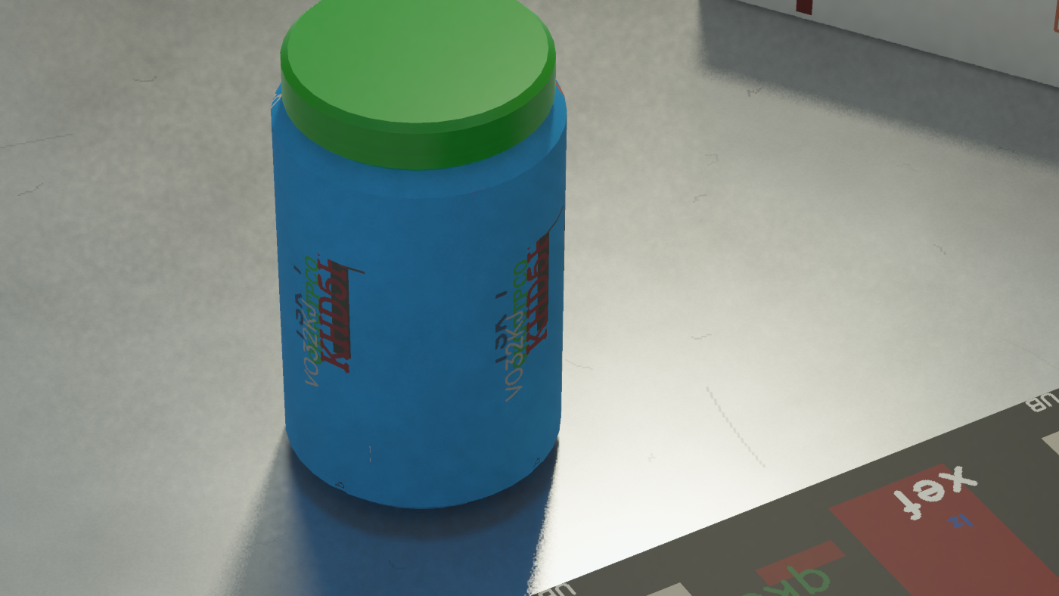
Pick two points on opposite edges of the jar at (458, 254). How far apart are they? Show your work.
True size ≈ 7.6 cm
Opposite edges: (277, 254), (563, 254)
Size in pixels = 563 − 277 = 286 px
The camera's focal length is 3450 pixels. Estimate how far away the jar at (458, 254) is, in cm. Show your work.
Depth = focal length × true size ÷ size in pixels = 3450 × 7.6 ÷ 286 = 91.7 cm
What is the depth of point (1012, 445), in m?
0.94
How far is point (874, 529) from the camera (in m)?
0.92
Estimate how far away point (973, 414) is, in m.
0.99
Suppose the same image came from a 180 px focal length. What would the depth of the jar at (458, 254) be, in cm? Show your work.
Depth = focal length × true size ÷ size in pixels = 180 × 7.6 ÷ 286 = 4.8 cm
